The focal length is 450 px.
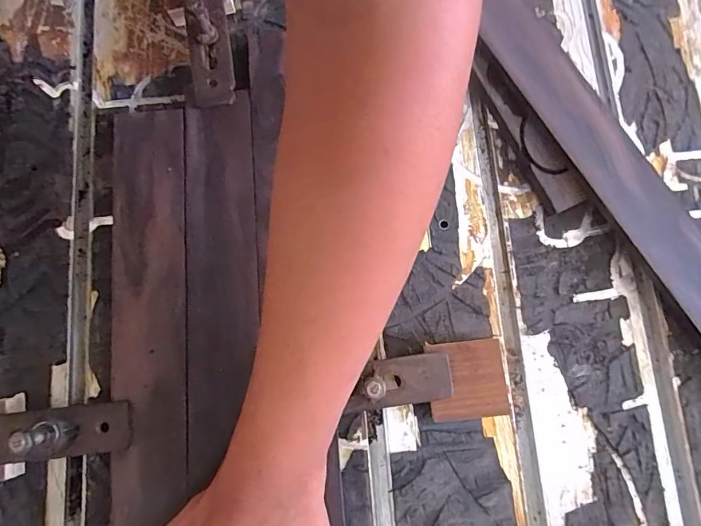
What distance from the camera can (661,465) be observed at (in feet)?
0.97

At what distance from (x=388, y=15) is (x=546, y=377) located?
0.843 ft

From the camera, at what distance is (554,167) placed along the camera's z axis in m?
0.32

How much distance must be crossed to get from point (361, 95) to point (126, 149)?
9.33 inches

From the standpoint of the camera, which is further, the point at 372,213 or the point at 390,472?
the point at 390,472

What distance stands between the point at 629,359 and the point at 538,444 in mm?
87

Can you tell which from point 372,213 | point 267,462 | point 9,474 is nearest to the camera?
point 372,213

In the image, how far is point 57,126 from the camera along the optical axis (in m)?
0.33

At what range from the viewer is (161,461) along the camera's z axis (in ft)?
0.93

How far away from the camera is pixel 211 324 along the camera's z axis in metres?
0.30

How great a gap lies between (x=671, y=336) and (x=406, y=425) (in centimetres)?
19.6

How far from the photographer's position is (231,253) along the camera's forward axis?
0.31 metres

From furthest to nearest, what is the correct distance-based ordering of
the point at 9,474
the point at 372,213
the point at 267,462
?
the point at 9,474, the point at 267,462, the point at 372,213

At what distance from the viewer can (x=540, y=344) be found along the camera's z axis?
1.018 ft

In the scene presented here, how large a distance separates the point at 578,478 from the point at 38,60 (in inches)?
19.49

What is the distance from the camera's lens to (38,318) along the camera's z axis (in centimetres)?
30.8

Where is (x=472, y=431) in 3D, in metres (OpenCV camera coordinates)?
(0.082, 0.113, 0.299)

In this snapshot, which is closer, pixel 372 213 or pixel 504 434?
pixel 372 213

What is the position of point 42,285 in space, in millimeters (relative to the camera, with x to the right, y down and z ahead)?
(-215, 16, 311)

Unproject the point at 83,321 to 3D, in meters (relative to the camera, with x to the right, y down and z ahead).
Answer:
(-0.191, 0.042, 0.320)

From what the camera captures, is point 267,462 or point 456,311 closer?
point 267,462

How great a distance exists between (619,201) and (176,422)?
0.33 metres

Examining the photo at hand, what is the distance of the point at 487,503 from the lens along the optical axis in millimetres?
290
